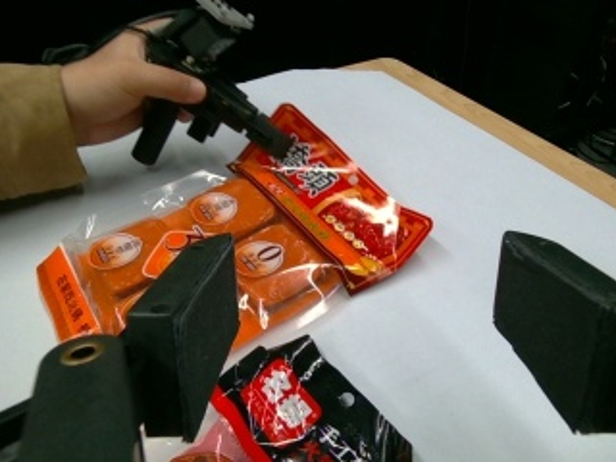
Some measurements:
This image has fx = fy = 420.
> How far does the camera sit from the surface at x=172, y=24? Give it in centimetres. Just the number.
35.0
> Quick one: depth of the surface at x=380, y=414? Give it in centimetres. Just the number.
22.3
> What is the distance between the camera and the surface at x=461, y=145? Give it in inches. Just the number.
17.4
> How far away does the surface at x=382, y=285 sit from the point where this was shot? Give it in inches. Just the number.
12.0
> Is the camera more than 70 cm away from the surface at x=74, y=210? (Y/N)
N
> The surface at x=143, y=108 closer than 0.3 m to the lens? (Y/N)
N
